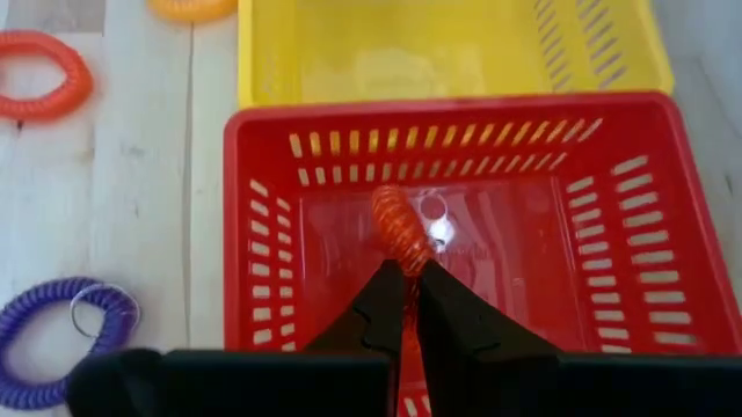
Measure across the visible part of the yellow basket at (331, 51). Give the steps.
Real size ≈ 15.1 cm
Opposite edges: (240, 53), (664, 53)
Size in pixels = 664 - 240 = 424 px
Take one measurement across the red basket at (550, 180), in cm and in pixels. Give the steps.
Real size ≈ 15.1 cm
Opposite edges: (225, 224), (710, 224)
Size in pixels = 710 - 225 = 485 px
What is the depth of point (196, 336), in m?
0.156
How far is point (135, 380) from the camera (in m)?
0.036
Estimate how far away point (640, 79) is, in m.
0.141
